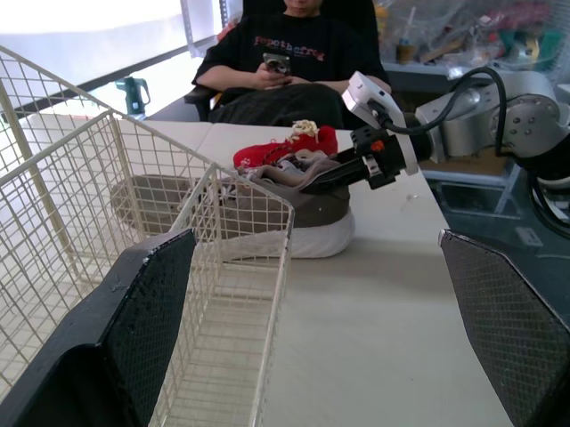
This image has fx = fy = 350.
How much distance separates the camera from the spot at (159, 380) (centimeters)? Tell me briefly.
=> The distance between the lens and the spot at (159, 380) is 7.3 centimeters.
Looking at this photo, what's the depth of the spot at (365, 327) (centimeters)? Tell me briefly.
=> The distance between the lens and the spot at (365, 327) is 32.2 centimeters.
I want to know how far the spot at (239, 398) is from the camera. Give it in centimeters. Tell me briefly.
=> The spot at (239, 398) appears at a camera distance of 26.3 centimeters.
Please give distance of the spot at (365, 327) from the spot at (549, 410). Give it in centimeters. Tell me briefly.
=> As the crow flies, the spot at (365, 327) to the spot at (549, 410) is 27.2 centimeters.
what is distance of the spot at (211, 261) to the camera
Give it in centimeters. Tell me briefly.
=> The camera is separated from the spot at (211, 261) by 35.0 centimeters.
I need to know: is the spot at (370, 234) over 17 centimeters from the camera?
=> Yes
